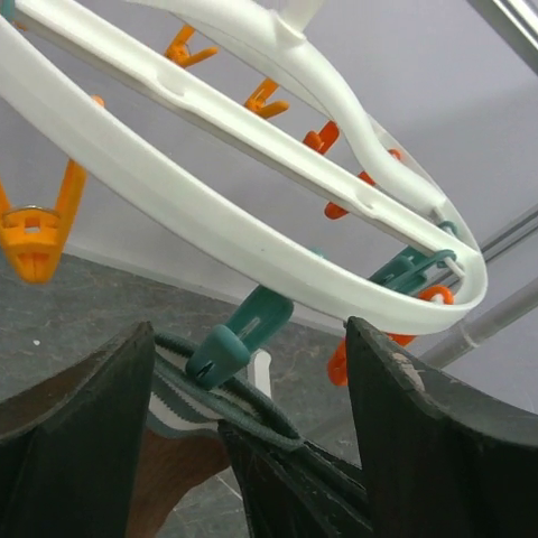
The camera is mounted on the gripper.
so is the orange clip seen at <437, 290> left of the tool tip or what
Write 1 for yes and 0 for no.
0
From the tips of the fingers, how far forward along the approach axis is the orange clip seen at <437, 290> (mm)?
58
